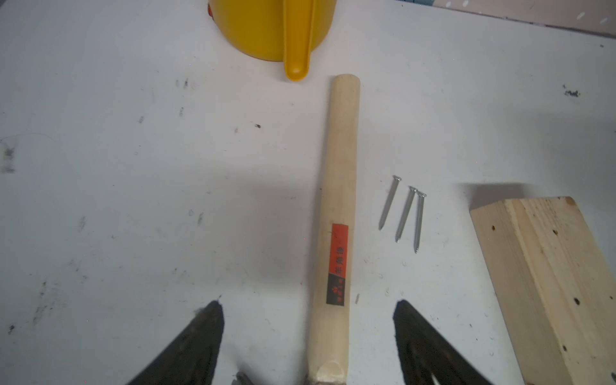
Measured from the fingertips in the gripper frame, the handle at (328, 340) lies 2 centimeters to the right, 8 centimeters down and 3 centimeters forward.
Measured along the approach axis, the fingertips are short of the red-orange label at (337, 277) by 6 centimeters.
In this image, the depth of the nail at (396, 178) is roughly 24 centimeters.
With the gripper as reference, the red-orange label at (337, 277) sits to the right.
Relative to the gripper, the nail at (396, 178) is on the right.
